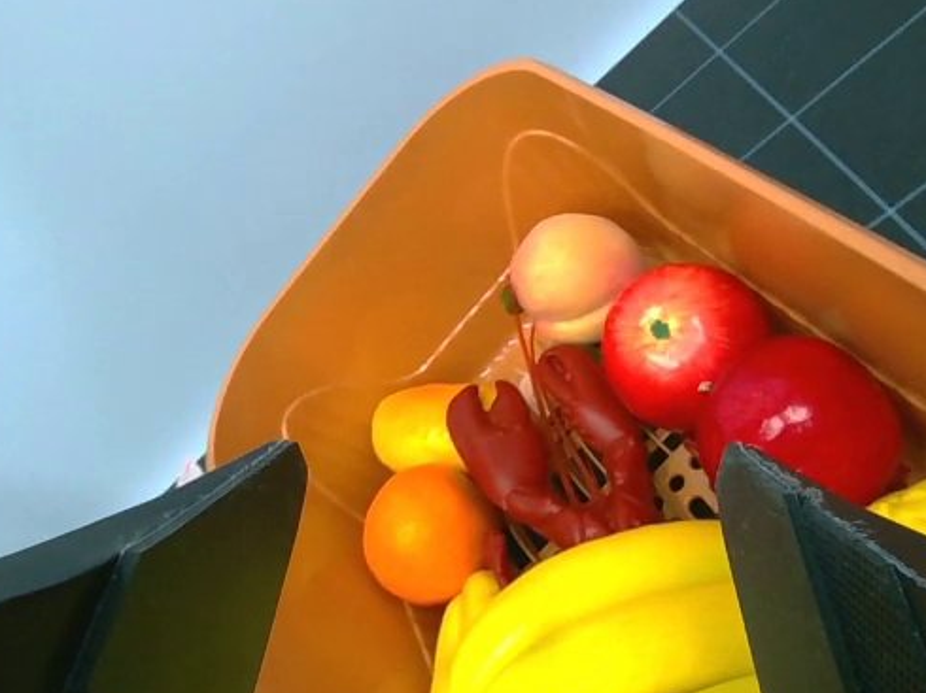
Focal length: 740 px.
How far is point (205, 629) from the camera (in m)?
0.105
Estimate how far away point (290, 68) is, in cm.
57.9
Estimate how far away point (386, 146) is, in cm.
63.9
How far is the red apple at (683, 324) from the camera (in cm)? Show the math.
Physical size: about 7.5 cm
Opposite edges: (619, 398), (727, 275)
Size in the image = sqrt((727 - 619)^2 + (398 - 275)^2) = 164 px
Distance from the camera = focal length * physical size / size in the image = 740 * 7.5 / 164 = 33.8 cm
